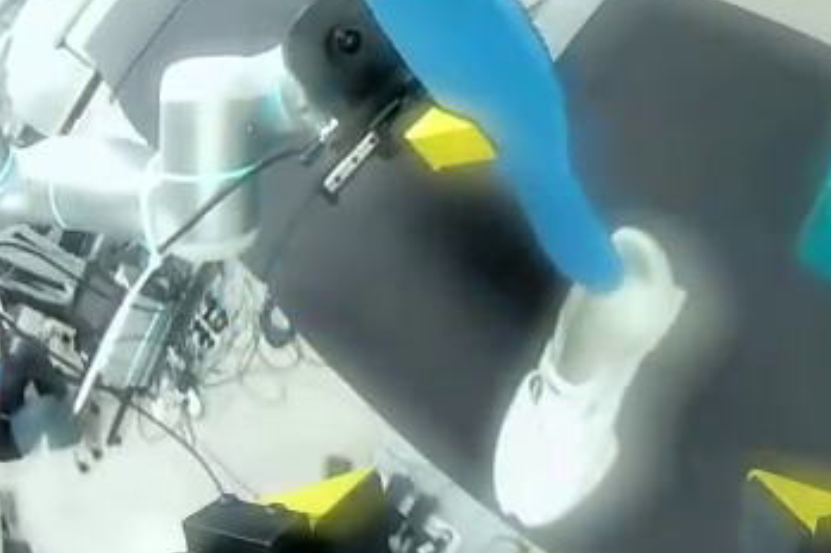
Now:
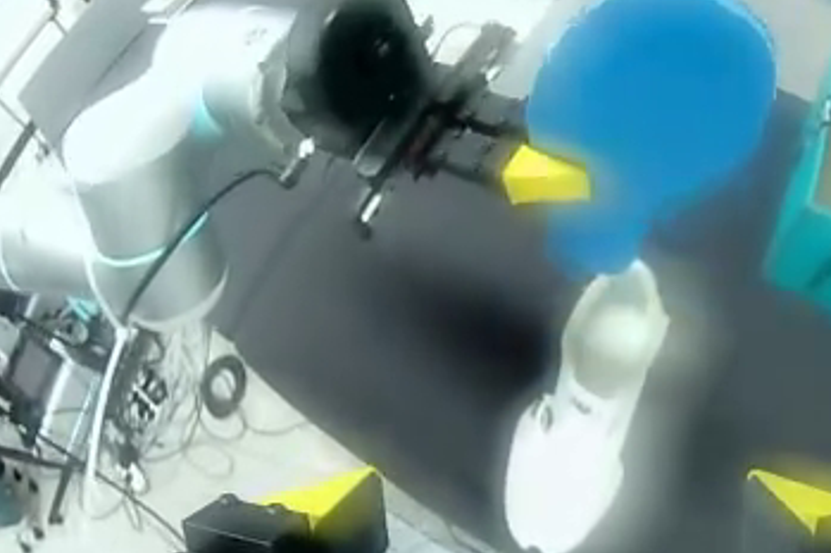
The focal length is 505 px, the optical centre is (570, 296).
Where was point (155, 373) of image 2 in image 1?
[218, 302]
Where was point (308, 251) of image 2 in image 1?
[341, 200]
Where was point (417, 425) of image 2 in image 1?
[427, 378]
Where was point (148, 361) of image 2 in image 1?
[211, 290]
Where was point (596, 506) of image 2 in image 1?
[583, 479]
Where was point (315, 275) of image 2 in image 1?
[346, 224]
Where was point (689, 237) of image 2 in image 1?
[720, 206]
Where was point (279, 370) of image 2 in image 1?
[307, 315]
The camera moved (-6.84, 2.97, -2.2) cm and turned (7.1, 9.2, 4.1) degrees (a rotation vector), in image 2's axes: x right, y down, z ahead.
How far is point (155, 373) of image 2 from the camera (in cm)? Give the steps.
Same point in image 1: (218, 302)
Lens distortion: too large to triangulate
Estimated depth ≈ 134.4 cm
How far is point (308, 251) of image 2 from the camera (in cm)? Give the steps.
Same point in image 1: (341, 200)
Lens distortion: too large to triangulate
Estimated depth ≈ 60.5 cm
